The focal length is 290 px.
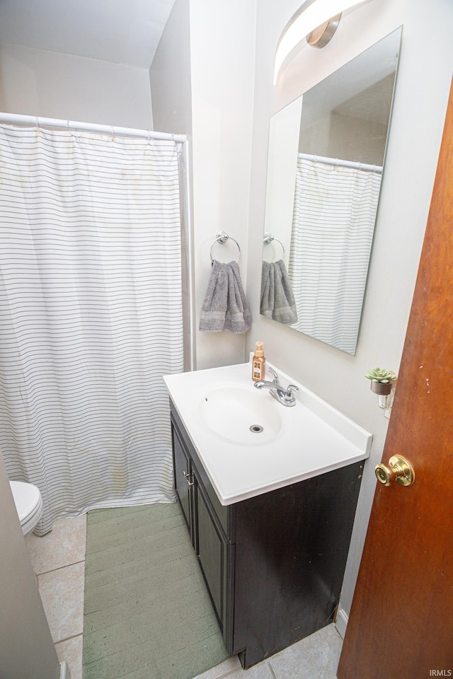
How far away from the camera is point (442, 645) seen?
0.64 metres

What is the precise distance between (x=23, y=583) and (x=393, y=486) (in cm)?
101

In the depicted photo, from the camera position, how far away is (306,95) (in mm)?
1049

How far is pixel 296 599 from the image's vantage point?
107 cm

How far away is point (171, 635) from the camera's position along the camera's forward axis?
1174 millimetres

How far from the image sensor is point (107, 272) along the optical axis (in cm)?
141

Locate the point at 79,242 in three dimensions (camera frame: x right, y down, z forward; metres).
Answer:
(-0.68, -0.45, 1.35)

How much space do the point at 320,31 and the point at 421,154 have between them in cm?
57

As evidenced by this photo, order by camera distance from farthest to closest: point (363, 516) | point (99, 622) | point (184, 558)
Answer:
1. point (184, 558)
2. point (99, 622)
3. point (363, 516)

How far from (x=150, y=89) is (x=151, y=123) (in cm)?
19

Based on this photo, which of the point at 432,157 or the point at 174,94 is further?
the point at 174,94

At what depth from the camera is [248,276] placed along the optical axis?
63.4 inches

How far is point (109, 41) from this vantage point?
168cm

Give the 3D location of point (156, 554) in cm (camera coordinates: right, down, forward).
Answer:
(-36, 110, 148)

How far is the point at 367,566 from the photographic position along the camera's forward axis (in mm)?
863

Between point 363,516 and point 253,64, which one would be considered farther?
point 253,64

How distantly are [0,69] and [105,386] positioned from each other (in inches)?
76.8

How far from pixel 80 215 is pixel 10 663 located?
4.83 feet

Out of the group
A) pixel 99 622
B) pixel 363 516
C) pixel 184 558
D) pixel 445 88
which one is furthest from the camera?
pixel 184 558

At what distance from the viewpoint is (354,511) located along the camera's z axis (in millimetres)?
1044

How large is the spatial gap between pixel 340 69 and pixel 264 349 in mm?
1119

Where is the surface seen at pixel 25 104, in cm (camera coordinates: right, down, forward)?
(-123, -145, 179)

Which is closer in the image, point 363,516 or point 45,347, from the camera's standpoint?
point 363,516
